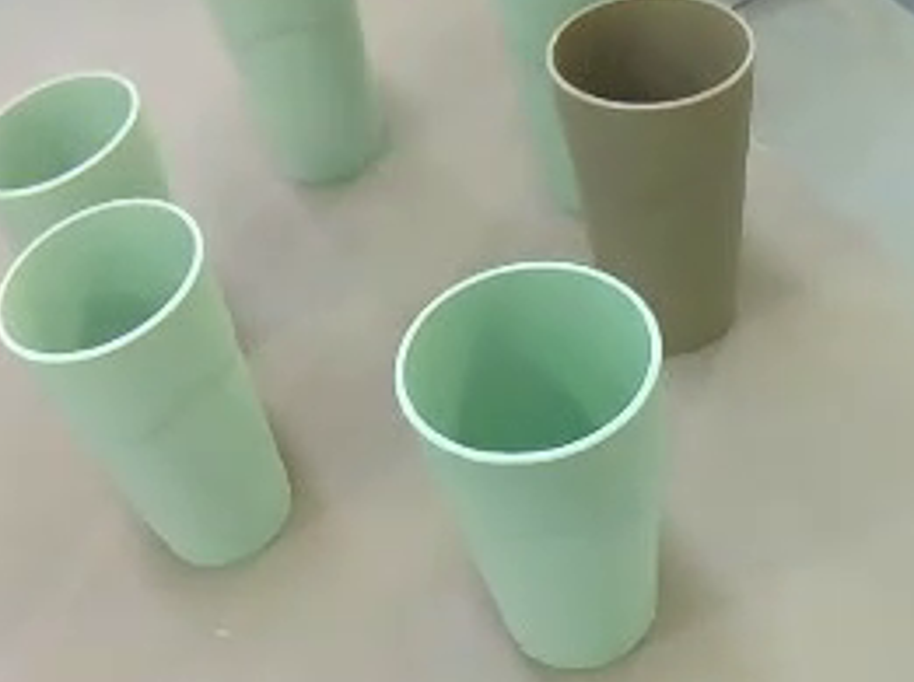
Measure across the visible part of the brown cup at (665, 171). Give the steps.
Physical size: about 7.2 cm
Edge pixels: (576, 171), (744, 171)
Size in the image = 744 - 576 = 168 px
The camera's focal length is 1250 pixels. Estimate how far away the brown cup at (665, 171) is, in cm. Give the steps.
Distance from the camera = focal length * physical size / size in the image = 1250 * 7.2 / 168 = 53.6 cm
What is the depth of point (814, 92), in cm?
217.8
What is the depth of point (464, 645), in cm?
53.5
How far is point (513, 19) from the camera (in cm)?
58.2
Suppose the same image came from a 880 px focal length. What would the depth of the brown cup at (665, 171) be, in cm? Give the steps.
Distance from the camera = focal length * physical size / size in the image = 880 * 7.2 / 168 = 37.7 cm
